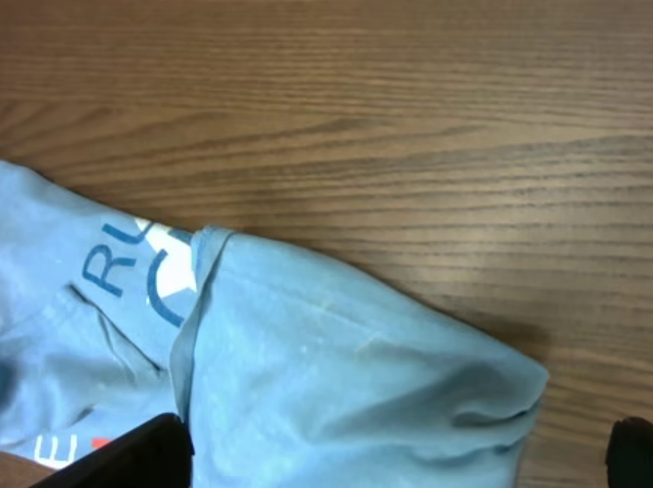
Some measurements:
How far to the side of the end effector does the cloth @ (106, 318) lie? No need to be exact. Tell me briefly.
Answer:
It comes to 20 centimetres to the left.
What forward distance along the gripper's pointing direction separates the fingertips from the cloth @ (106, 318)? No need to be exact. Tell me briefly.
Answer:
I'd say 21 centimetres.
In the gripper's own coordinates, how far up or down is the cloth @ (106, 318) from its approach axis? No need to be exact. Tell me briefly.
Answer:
Go 10 centimetres down.
